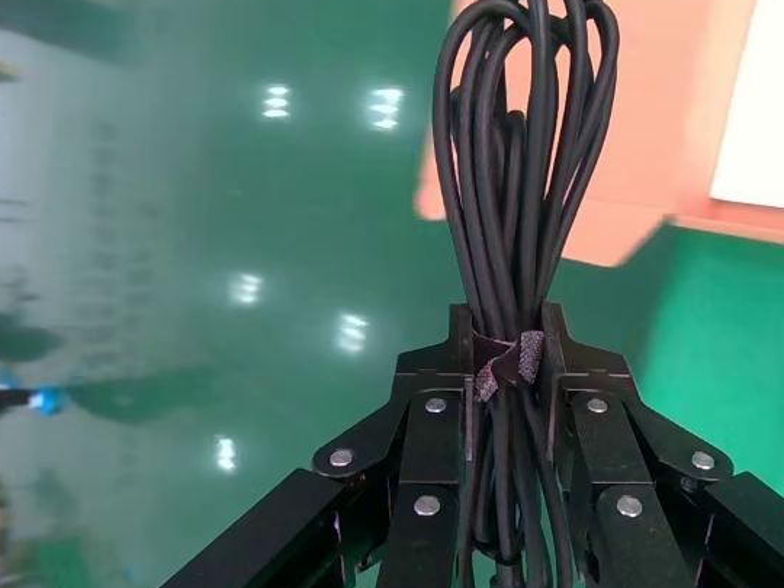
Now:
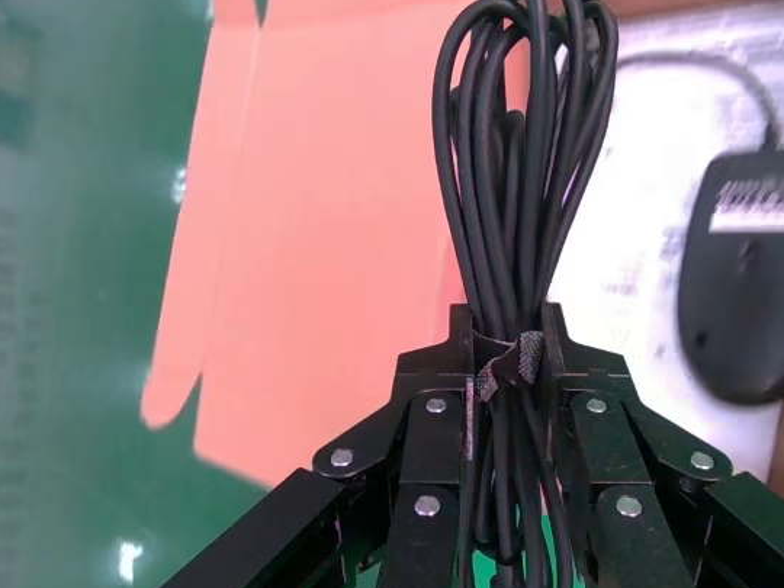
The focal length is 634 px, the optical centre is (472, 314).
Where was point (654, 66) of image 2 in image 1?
out of view
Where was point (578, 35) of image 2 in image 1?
on the gripper
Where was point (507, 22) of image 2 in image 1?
on the gripper
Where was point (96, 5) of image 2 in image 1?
out of view
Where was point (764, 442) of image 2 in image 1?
out of view
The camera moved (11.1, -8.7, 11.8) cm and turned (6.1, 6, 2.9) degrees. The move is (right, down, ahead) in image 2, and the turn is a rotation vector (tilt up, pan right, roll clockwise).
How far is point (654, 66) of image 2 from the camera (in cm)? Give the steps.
Same point in image 1: out of view, so can't triangulate
Depth by eye ≈ 28.3 cm
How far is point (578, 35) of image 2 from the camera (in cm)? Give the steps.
Same point in image 1: it moves with the camera, so can't triangulate
Depth by eye ≈ 14.2 cm
